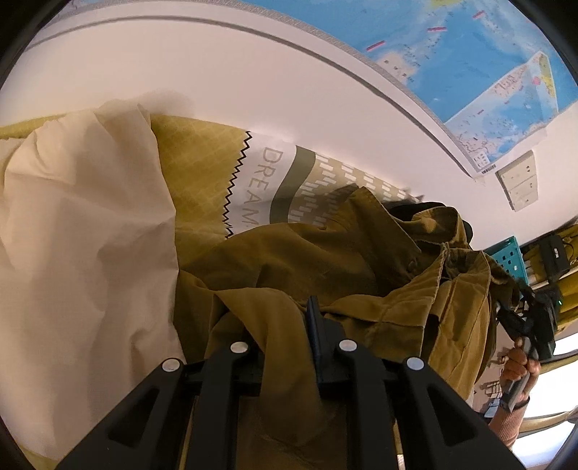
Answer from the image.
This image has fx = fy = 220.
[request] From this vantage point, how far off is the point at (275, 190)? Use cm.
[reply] 24 centimeters
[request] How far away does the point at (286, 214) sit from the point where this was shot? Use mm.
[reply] 268 millimeters
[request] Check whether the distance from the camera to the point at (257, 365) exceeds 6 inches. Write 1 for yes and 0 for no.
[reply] 0
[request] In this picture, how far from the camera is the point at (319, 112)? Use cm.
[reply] 17 centimeters
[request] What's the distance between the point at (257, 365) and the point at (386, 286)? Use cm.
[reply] 19 centimeters
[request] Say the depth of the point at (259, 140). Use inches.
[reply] 8 inches
